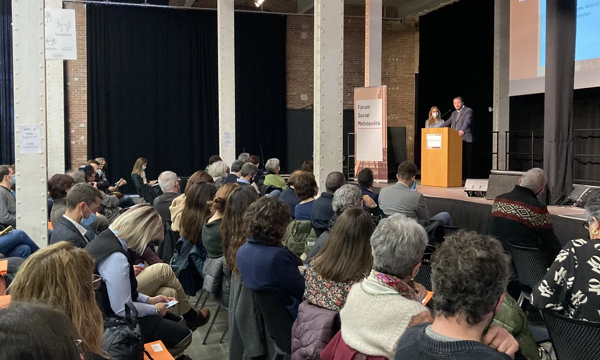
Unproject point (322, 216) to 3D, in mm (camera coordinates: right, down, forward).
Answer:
(177, 291, 4408)

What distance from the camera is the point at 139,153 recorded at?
13929mm

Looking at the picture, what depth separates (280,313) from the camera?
2.81 m

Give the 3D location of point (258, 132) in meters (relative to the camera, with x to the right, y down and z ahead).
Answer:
(-1.13, -1.30, 14.93)

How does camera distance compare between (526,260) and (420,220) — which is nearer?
(526,260)

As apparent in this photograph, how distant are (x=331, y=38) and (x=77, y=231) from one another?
3.79 m

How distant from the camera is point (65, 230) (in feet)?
10.9

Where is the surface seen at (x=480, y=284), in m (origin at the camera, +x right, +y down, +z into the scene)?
(0.46, 0.27, 1.45)

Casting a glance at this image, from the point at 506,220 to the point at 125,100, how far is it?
11550 mm

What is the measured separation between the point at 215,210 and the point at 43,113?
5.17 feet

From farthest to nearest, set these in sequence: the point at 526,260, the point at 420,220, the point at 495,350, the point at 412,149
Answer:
the point at 412,149 > the point at 420,220 > the point at 526,260 > the point at 495,350

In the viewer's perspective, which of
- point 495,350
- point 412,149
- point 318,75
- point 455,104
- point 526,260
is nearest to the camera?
point 495,350

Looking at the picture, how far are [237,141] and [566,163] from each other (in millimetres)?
9132

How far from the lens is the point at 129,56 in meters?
13.6

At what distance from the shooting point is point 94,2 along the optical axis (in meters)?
13.2

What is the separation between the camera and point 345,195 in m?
4.08

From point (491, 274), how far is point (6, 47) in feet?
45.6

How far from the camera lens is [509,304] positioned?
7.11 ft

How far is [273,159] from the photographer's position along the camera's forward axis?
754 cm

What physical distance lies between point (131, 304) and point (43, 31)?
2.64 m

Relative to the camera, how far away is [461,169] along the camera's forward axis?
990cm

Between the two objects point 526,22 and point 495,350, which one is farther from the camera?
point 526,22

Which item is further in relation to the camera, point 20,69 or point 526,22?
point 526,22
